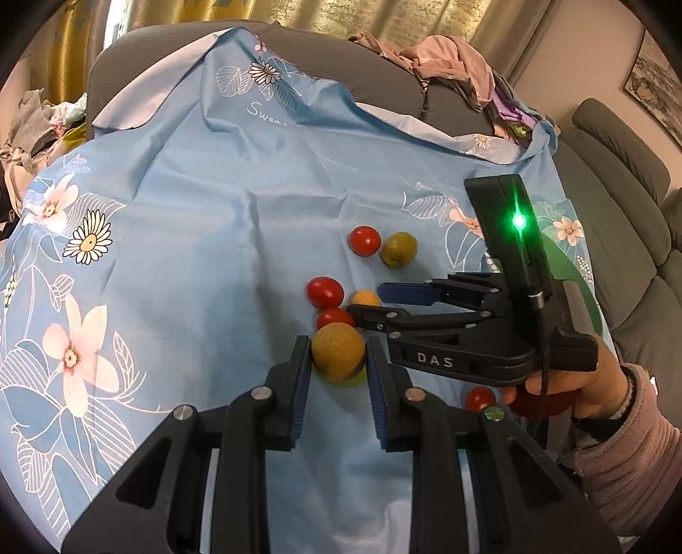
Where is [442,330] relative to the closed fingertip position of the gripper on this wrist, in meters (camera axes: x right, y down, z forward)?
(0.055, -0.006, 0.003)

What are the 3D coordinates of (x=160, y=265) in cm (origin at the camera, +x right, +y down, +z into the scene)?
(-14.8, -1.1, 17.6)

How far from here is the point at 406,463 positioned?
0.140 metres

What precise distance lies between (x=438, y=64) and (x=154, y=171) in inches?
25.58

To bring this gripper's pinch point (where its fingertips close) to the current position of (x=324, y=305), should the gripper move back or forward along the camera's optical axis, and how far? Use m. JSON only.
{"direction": "forward", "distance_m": 0.074}

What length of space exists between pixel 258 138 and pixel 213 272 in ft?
0.816

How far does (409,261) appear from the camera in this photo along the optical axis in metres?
0.265

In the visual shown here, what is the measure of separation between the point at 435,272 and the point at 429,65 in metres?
0.550

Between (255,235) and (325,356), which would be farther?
(255,235)

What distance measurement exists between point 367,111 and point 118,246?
0.501m

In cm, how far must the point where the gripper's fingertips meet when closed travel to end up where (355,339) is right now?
2.1

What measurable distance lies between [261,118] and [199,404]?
18.11 inches

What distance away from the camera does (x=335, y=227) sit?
0.276 meters

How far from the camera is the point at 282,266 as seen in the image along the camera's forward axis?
0.225 meters

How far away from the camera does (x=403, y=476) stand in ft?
0.412

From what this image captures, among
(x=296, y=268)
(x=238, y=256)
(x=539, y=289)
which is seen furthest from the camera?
(x=296, y=268)

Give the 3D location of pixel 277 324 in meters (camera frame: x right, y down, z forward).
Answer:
(-0.048, 0.034, 0.186)

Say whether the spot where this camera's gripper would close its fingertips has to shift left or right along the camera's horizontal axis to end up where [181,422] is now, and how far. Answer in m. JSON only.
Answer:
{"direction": "left", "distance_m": 0.047}

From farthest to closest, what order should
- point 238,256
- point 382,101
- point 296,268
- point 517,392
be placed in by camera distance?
point 382,101
point 296,268
point 238,256
point 517,392

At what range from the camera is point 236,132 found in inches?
12.11

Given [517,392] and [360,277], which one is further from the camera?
[360,277]

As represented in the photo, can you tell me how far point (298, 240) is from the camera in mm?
249

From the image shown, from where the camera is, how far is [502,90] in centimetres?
51.2

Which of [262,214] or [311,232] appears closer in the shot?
[262,214]

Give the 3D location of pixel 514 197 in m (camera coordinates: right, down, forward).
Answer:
(0.074, -0.035, 0.091)

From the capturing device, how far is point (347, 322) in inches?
7.49
